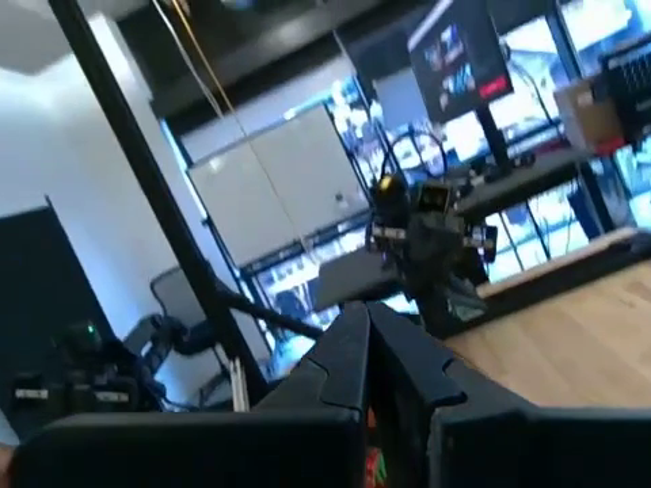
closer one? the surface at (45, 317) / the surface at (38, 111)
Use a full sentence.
Comparing the surface at (45, 317) and the surface at (38, 111), the smaller distance from the camera belongs to the surface at (45, 317).
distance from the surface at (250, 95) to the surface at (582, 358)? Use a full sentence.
In the real scene, the surface at (250, 95) and the surface at (582, 358) are separated by 11.3 feet, point to point.
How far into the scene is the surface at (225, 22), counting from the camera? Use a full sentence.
Seen from the camera, the surface at (225, 22) lies at a depth of 11.4 feet.
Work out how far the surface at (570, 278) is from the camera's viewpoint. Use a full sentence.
The camera sees the surface at (570, 278) at a depth of 2.4 feet.
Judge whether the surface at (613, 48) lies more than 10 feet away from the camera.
Nope
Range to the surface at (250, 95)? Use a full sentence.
From the viewpoint of this photo, the surface at (250, 95) is 11.7 feet away.
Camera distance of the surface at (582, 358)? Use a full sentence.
The surface at (582, 358) has a depth from the camera of 1.7 feet.
